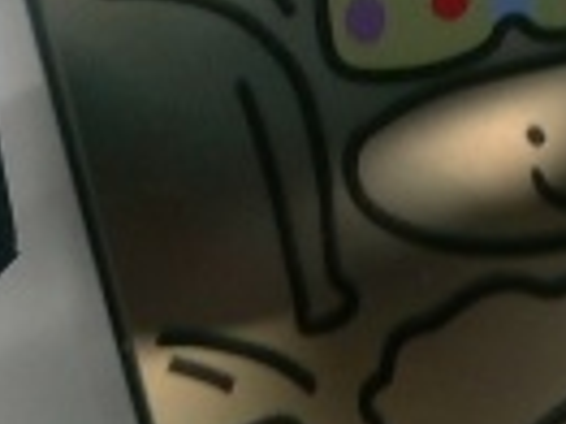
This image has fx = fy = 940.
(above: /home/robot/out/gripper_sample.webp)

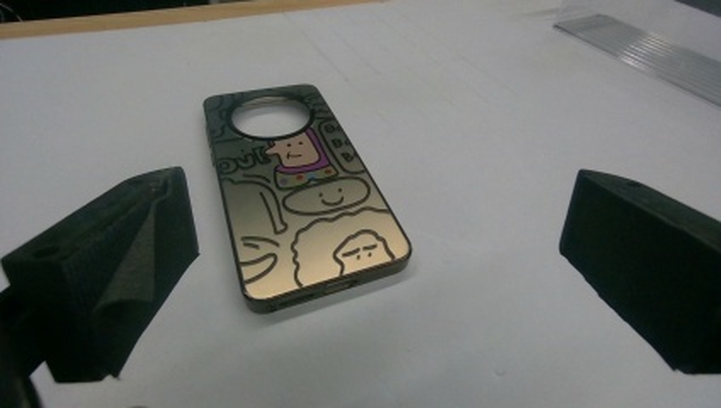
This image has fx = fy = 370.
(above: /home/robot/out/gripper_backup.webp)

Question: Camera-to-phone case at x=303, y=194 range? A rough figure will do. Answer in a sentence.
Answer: By my estimate, the phone case at x=303, y=194 is 193 millimetres from the camera.

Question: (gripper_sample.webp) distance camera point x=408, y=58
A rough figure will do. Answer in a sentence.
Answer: The distance between the lens and point x=408, y=58 is 94 millimetres.

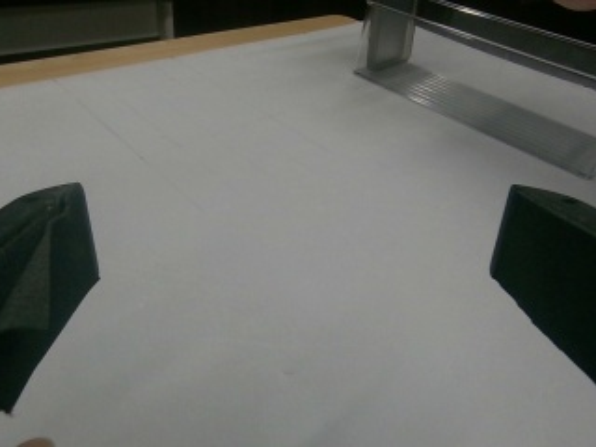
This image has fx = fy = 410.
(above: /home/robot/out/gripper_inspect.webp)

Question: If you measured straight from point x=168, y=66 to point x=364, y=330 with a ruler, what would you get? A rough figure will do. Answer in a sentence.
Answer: The estimated distance from point x=364, y=330 to point x=168, y=66 is 337 millimetres.

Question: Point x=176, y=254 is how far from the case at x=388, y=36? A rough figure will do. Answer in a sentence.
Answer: The straight-line distance between the case at x=388, y=36 and point x=176, y=254 is 360 millimetres.

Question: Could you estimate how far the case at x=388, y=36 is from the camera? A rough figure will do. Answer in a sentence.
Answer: The distance between the lens and the case at x=388, y=36 is 447 millimetres.

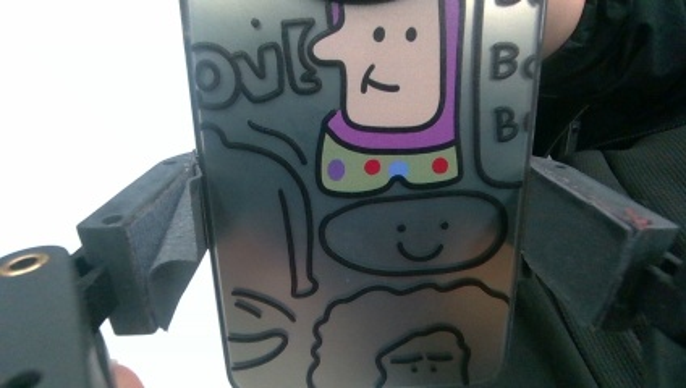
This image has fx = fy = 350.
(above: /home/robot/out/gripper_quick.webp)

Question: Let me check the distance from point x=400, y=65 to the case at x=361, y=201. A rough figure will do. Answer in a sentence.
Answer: A string stretched from point x=400, y=65 to the case at x=361, y=201 would measure 30 millimetres.

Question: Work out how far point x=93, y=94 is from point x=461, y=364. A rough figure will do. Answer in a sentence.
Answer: The segment joining point x=93, y=94 and point x=461, y=364 has a length of 297 millimetres.

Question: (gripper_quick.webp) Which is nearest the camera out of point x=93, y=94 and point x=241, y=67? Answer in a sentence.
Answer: Point x=93, y=94 and point x=241, y=67 differ in depth, and the closer of them is point x=241, y=67.

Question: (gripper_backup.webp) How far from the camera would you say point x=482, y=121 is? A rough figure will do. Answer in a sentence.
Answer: Point x=482, y=121 has a depth from the camera of 274 millimetres.

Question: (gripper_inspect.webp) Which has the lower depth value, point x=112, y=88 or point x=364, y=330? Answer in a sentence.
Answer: Between point x=364, y=330 and point x=112, y=88, the nearer to the camera turns out to be point x=364, y=330.

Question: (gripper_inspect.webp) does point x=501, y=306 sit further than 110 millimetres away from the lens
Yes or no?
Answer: yes

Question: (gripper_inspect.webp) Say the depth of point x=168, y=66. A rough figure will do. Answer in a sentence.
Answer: Point x=168, y=66 sits 403 millimetres from the camera.

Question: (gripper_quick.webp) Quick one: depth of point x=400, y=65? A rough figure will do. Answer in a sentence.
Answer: The distance from the camera to point x=400, y=65 is 71 millimetres.

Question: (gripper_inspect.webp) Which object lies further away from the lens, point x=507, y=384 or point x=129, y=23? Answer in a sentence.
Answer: As for point x=507, y=384 and point x=129, y=23, the farther away is point x=129, y=23.

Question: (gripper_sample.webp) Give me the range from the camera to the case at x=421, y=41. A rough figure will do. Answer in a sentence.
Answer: The camera sees the case at x=421, y=41 at a depth of 93 millimetres.

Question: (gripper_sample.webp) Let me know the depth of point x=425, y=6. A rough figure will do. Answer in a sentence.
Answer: Point x=425, y=6 lies at roughly 92 millimetres from the camera.

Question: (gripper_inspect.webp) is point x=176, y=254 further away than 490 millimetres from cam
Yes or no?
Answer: no

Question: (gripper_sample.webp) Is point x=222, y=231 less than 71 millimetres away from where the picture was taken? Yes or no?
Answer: no

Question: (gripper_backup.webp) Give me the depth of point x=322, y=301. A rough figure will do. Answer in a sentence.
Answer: Point x=322, y=301 sits 164 millimetres from the camera.

